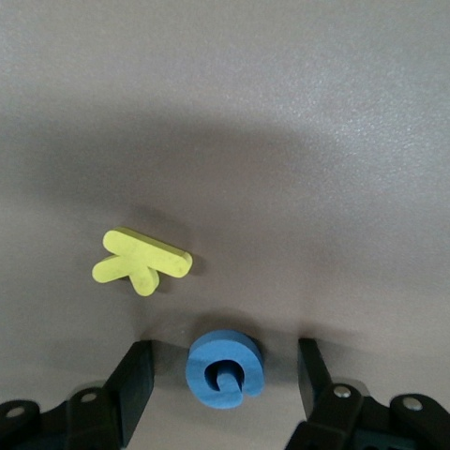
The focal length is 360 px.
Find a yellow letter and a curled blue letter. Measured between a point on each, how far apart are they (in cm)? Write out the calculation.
Yellow letter: at (141, 262), depth ≈ 13.6 cm
Curled blue letter: at (224, 368), depth ≈ 14.8 cm
Offset across the image ≈ 5.4 cm
Depth offset = 14.8 - 13.6 = 1.2 cm
Straight-line distance = sqrt(offset across the image^2 + depth offset^2) = sqrt(5.4^2 + 1.2^2) = 5.5 cm
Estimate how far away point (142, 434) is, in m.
0.16
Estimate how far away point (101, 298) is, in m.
0.15
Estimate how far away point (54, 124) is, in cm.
13.2
